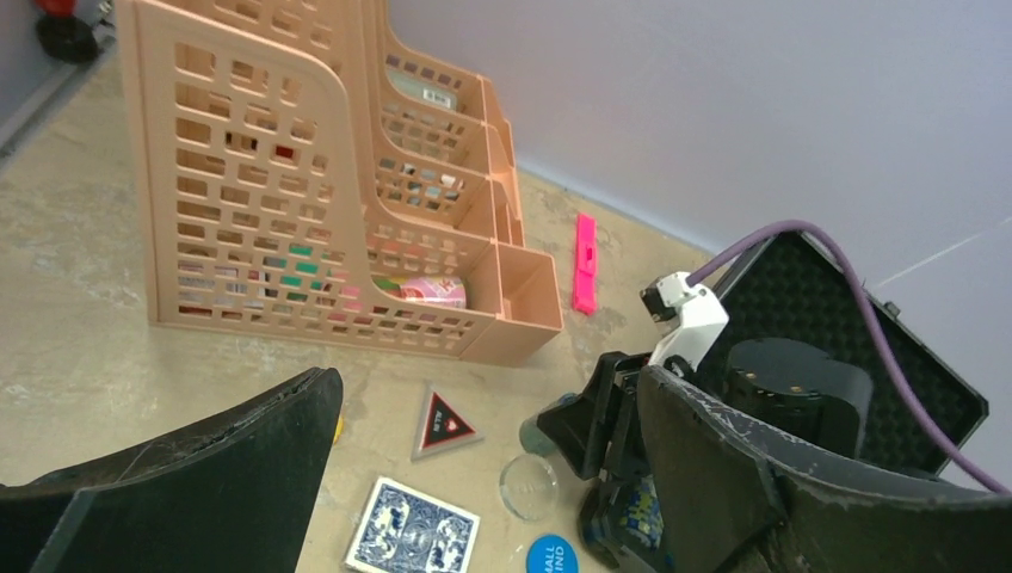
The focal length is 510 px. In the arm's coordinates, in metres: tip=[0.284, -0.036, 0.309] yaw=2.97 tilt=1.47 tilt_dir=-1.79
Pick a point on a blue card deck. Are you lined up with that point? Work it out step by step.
Blue card deck: at (415, 534)
Spot straight below the gripper: (307, 545)
Error right in the image ~ 0.073 m
Error up in the image ~ 0.012 m
Image right, in the arm's axes = (cos(yaw), sin(yaw)) = (cos(2.97), sin(2.97)) = (-0.985, 0.171)
Image up, in the arm's axes = (-sin(yaw), cos(yaw)) = (-0.171, -0.985)
Move = error right * image right + error up * image up = 0.073 * (-0.985, 0.171) + 0.012 * (-0.171, -0.985) = (-0.074, 0.001) m
New position = tip + move = (0.284, -0.036) + (-0.074, 0.001) = (0.210, -0.035) m
Distance to move = sqrt((-0.074)**2 + 0.001**2) = 0.074 m
Lined up (within 0.02 m)? 0.074 >= 0.02, so no
